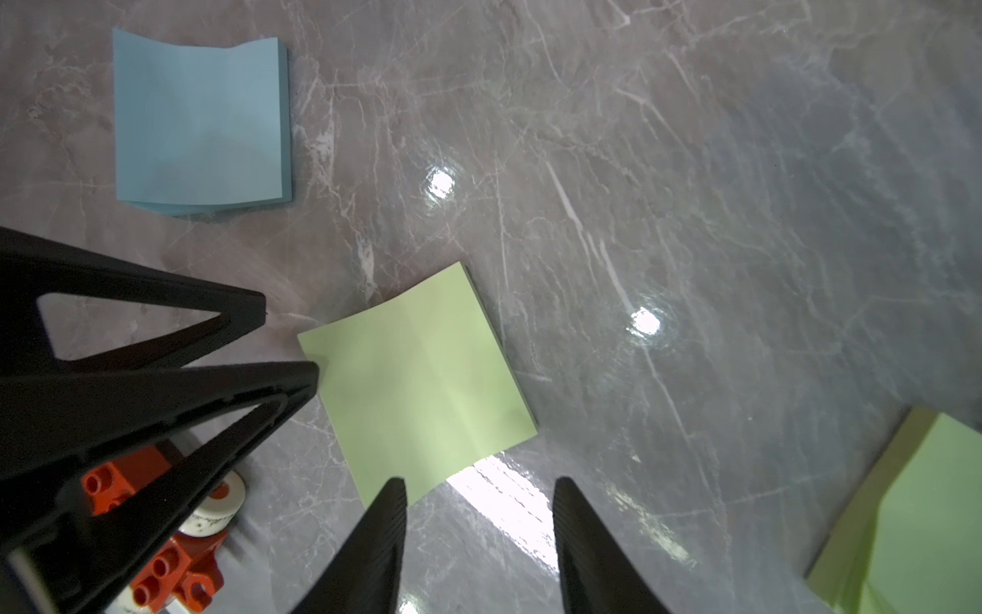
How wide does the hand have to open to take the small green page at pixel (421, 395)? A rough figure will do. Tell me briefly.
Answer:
Somewhere near 3 in.
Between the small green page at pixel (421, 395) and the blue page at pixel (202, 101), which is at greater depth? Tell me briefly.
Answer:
That would be the blue page.
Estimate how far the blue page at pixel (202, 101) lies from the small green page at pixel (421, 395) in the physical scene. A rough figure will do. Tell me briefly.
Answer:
Estimated: 7 in.
